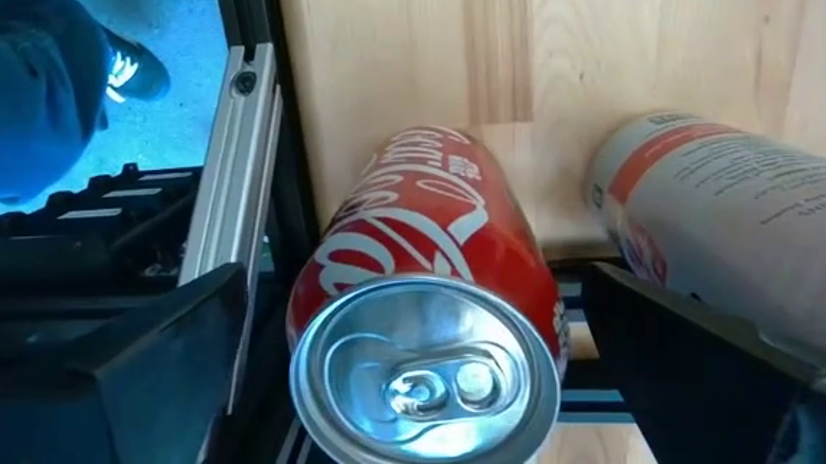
If this photo were rotated a quarter turn counterclockwise, would the white-and-orange can near (x=727, y=192) end up above or below the red can near (x=423, y=247)?
=> above
Which way, rightward or leftward in the camera's view, must the red can near (x=423, y=247) be slid to knock into the white-and-orange can near (x=727, y=192)?
=> rightward
To touch the black frame rail near (x=293, y=164), would the camera have to travel farther than the white-and-orange can near (x=727, y=192) is from it?
=> yes
Towing the black frame rail near (x=293, y=164) and the white-and-orange can near (x=727, y=192) away from the lens together, is the black frame rail near (x=293, y=164) the trailing one?
=> no
Would the black frame rail near (x=293, y=164) survive a crop that discards everything to the right of the gripper?
=> yes
